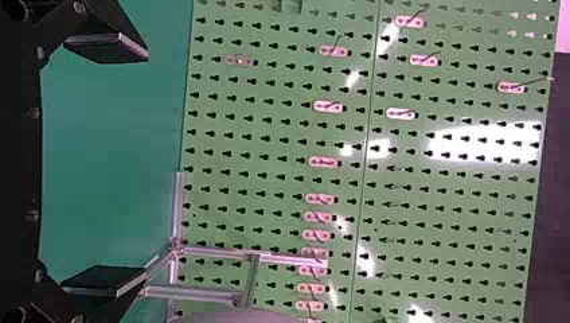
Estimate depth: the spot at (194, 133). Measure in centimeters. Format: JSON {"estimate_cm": 79.3}
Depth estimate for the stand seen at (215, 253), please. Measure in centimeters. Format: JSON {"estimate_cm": 77.0}
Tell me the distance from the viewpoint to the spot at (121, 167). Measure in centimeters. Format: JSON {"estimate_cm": 49.9}
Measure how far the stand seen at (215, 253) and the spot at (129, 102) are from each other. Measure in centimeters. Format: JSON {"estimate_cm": 44.3}
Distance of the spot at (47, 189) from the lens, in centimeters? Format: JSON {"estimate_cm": 33.8}
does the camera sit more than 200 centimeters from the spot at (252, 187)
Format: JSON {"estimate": false}
